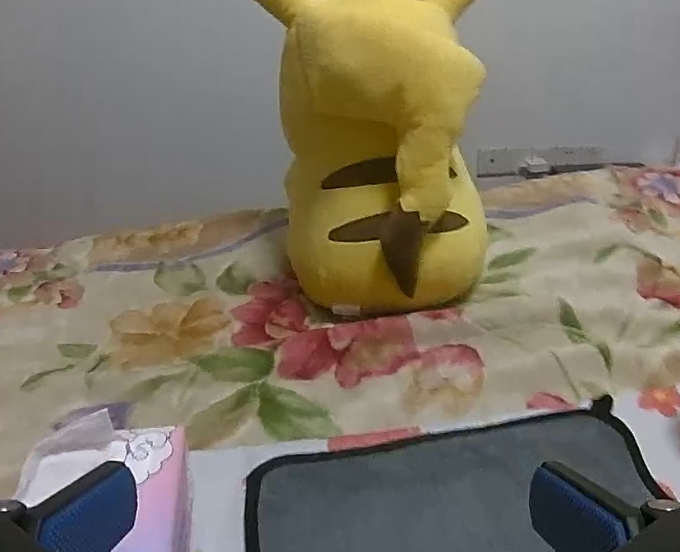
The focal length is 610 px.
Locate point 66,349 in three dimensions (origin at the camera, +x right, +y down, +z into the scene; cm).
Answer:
(-31.2, 8.0, 64.7)

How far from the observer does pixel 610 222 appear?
2.826 ft

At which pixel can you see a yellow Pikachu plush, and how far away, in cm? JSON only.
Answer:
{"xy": [380, 167], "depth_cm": 63.2}

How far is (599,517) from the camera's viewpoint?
0.103 m

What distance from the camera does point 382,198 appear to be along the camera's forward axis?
2.062 feet

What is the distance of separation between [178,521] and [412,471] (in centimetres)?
17.3

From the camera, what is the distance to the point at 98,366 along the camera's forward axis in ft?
2.043

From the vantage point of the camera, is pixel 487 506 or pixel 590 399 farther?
pixel 590 399

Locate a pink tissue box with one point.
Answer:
[142, 497]

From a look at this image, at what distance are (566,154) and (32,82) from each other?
152.8 cm

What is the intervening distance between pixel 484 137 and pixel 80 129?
1.113 m

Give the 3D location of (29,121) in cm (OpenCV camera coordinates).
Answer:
(-82.4, -42.5, 144.9)

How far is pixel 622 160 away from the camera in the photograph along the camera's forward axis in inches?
70.16

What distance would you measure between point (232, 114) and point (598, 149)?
109.4 cm

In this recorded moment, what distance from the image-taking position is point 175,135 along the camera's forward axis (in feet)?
5.061

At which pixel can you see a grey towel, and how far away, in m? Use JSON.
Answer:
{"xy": [414, 512], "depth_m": 0.391}

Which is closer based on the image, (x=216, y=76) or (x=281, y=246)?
(x=281, y=246)

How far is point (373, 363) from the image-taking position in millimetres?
602

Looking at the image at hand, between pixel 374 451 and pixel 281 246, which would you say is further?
pixel 281 246

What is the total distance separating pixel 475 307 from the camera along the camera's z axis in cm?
67.8
